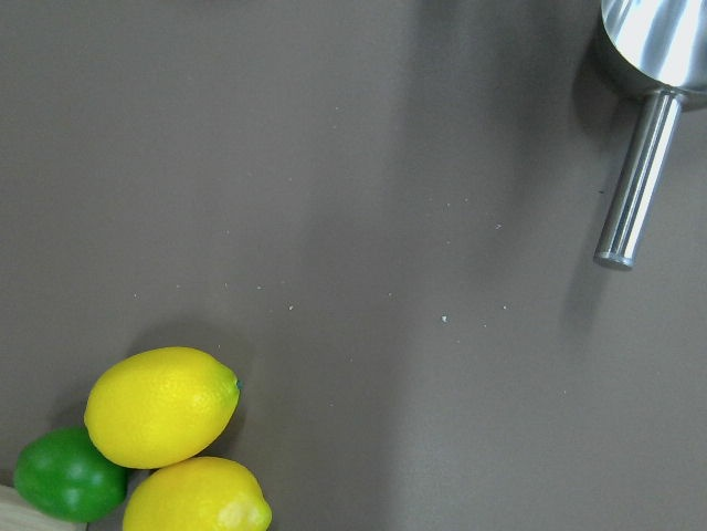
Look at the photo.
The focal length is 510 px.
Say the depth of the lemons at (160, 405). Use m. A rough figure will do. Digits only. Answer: 0.28
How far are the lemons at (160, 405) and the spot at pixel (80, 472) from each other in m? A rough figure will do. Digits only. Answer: 0.07
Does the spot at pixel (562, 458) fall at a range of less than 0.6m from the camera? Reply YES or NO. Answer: YES
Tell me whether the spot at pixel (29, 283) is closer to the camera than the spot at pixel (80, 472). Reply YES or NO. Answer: NO
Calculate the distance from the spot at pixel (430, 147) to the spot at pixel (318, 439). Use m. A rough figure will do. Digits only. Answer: 0.20
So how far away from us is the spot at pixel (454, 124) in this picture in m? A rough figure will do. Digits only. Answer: 0.32
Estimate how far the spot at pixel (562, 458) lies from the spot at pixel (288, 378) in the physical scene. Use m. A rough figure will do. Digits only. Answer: 0.18
